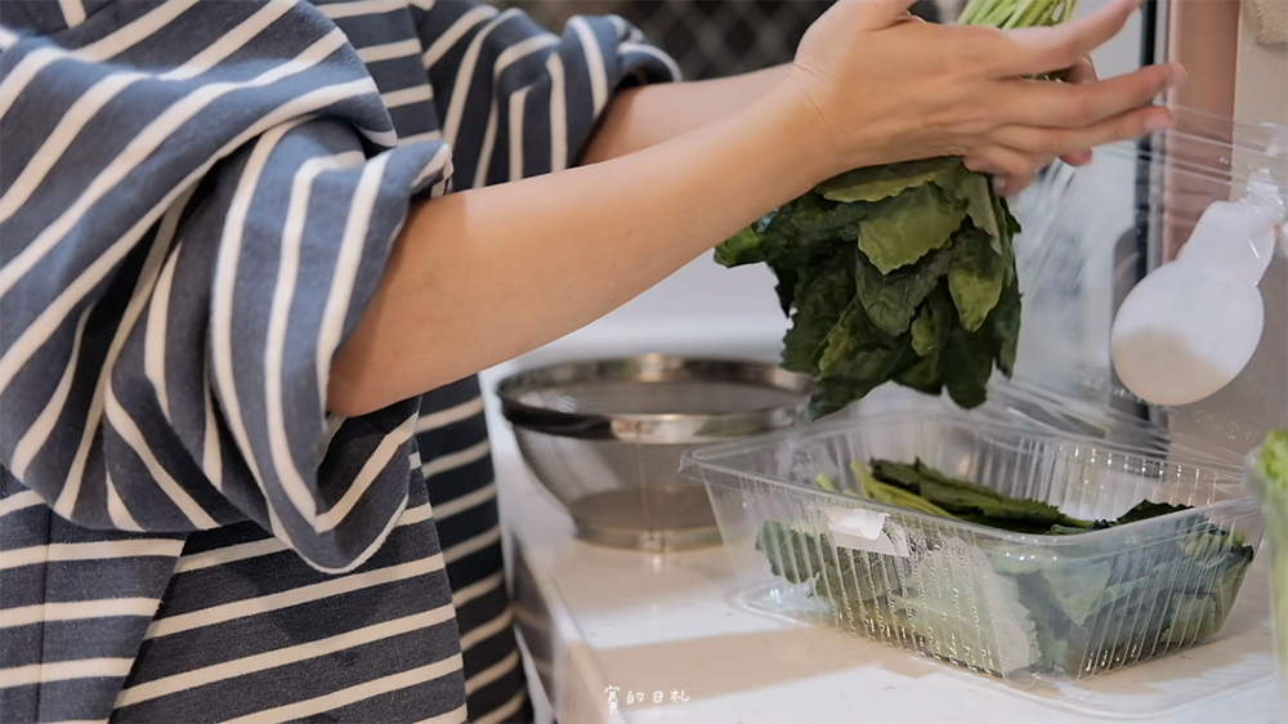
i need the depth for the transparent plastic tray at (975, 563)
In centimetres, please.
84.4
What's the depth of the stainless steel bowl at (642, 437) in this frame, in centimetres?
103.1
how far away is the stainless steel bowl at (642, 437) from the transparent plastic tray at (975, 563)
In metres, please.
0.251
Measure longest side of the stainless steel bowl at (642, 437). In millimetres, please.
170
